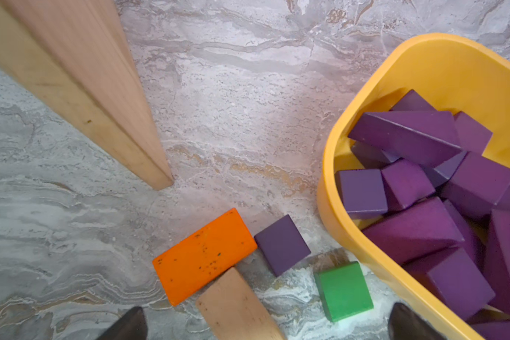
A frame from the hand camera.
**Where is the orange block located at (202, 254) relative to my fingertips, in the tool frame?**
Left 41 mm, down 22 mm and forward 54 mm

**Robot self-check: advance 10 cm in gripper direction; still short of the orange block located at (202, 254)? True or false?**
False

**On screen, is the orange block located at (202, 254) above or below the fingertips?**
Above

